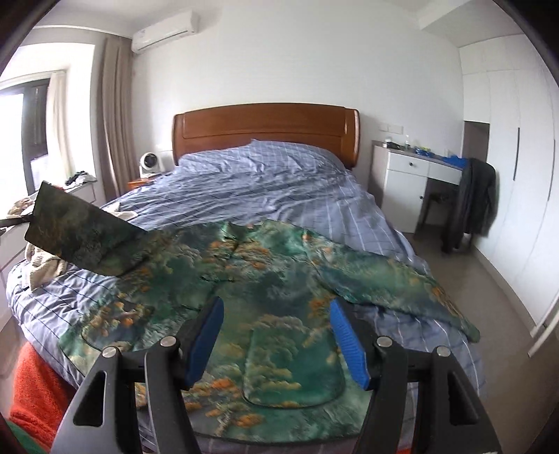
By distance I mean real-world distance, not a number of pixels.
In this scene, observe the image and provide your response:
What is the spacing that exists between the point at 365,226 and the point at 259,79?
1.715 m

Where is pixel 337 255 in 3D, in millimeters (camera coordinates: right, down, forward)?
(145, 31, 489)

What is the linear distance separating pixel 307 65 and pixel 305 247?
1.815 m

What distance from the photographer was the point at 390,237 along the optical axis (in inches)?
23.63

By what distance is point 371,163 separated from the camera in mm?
1741

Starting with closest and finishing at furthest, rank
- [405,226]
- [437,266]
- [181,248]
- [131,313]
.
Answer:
[131,313], [181,248], [437,266], [405,226]

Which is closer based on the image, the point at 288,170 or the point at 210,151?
the point at 288,170

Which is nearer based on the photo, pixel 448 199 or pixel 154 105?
pixel 448 199

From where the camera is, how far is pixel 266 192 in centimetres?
104.3

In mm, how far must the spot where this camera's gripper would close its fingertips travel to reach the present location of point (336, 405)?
181

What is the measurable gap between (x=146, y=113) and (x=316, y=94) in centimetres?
182.7

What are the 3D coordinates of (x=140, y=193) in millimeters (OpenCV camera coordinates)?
(-786, -282, 1068)

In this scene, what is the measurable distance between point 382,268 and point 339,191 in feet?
2.408

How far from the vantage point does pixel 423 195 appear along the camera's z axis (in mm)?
1405

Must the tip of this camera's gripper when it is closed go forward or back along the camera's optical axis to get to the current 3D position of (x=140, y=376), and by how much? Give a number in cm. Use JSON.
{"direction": "back", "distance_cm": 6.6}

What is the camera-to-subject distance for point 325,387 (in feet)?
0.726

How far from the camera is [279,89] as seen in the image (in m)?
1.568

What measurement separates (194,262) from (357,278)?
14.79 inches

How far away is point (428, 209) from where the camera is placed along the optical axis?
5.464ft

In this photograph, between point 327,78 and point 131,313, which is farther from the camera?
point 327,78

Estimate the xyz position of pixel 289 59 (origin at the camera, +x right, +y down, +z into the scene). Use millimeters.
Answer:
(126, -1621, 1403)

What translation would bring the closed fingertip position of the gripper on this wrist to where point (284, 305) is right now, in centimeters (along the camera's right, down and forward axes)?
(1.5, 7.5, 24.1)

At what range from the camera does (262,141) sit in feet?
5.327

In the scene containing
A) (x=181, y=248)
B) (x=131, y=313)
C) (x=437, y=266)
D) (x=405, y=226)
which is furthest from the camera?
(x=405, y=226)

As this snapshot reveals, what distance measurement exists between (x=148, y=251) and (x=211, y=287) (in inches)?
9.55

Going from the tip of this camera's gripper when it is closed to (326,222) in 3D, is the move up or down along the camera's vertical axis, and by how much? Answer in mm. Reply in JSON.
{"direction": "up", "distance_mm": 103}

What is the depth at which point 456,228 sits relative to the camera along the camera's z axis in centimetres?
121.8
